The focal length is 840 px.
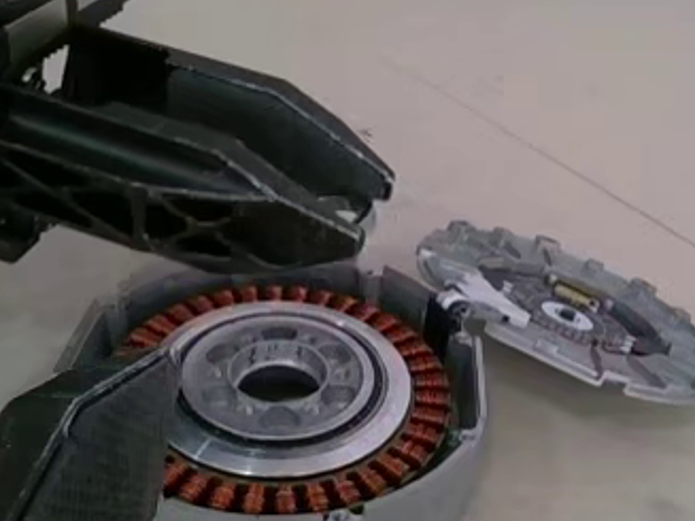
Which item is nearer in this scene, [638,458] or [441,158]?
[638,458]

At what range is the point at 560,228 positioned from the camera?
29.1 centimetres

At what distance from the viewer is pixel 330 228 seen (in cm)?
15.7

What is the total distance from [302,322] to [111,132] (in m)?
0.066

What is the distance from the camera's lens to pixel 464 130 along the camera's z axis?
1.180ft

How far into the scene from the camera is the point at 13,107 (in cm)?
15.4

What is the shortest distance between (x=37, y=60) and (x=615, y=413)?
0.154m

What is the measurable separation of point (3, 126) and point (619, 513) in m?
0.147

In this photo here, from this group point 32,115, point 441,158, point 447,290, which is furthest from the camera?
point 441,158

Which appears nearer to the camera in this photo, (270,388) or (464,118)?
(270,388)

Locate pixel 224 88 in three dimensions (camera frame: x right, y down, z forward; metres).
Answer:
(-0.025, -0.036, 0.179)

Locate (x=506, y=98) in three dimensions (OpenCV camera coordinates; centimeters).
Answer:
(7.5, -7.5, 39.4)

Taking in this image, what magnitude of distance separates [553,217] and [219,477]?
0.180m

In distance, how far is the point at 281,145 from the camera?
180mm

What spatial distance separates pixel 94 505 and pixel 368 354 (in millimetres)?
117

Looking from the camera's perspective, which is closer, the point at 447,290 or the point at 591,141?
the point at 447,290

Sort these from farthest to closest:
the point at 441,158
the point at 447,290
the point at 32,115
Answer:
the point at 441,158, the point at 447,290, the point at 32,115

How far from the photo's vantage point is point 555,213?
11.81 inches

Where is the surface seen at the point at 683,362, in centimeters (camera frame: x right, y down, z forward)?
(8.5, 2.6, 20.6)

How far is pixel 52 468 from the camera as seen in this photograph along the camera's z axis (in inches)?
2.71

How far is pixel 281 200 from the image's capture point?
0.150 metres

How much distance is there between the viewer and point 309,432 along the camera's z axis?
0.167 meters

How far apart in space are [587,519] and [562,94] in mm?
268
